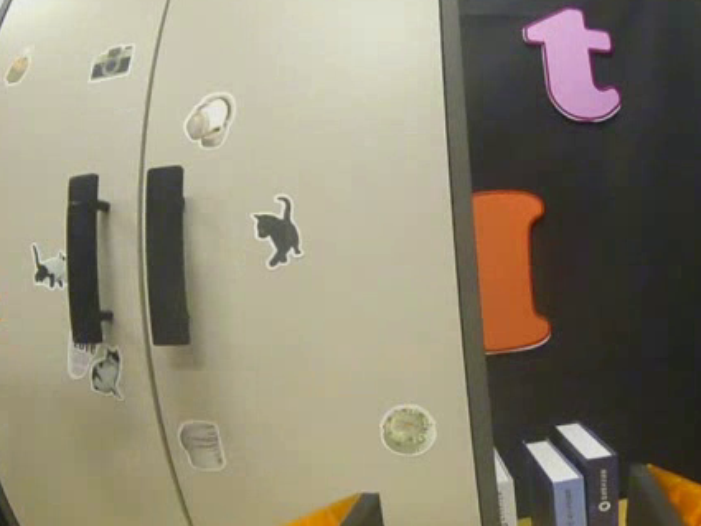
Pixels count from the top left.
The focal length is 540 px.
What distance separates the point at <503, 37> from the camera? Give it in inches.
39.2 inches
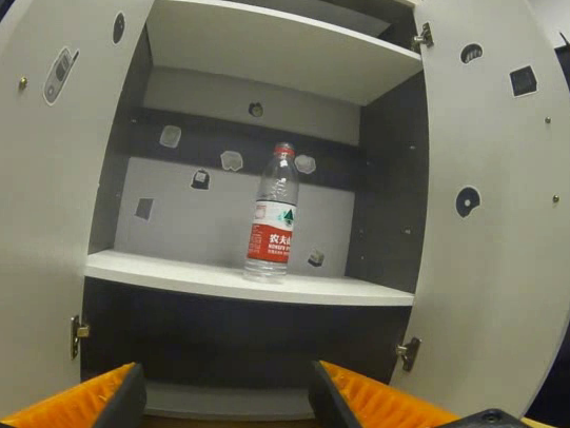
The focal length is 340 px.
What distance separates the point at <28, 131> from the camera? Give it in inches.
6.7 inches
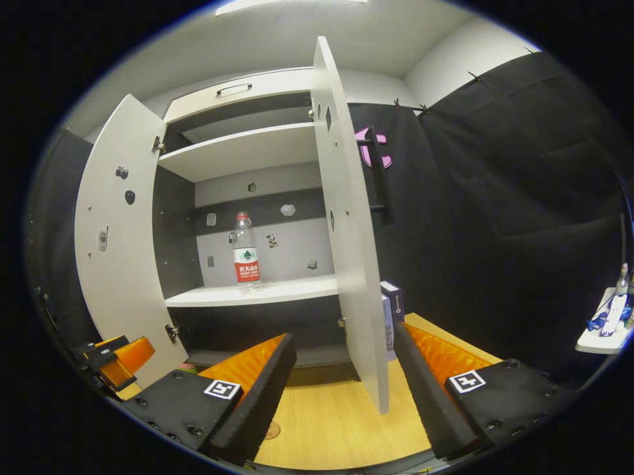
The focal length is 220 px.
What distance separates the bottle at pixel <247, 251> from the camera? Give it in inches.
21.2 inches
